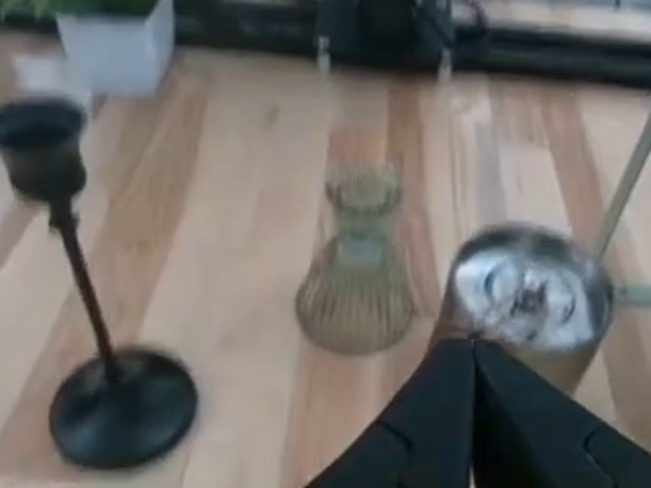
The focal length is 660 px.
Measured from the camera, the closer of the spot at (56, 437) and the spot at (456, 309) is the spot at (456, 309).
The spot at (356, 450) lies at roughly 2.7 in from the camera.
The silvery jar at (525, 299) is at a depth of 11.2 in.
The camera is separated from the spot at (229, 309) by 15.4 in.
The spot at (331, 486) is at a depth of 2.4 in.
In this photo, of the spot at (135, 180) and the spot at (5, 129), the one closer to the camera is the spot at (5, 129).
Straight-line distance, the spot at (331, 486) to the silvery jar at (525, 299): 9.5 in.
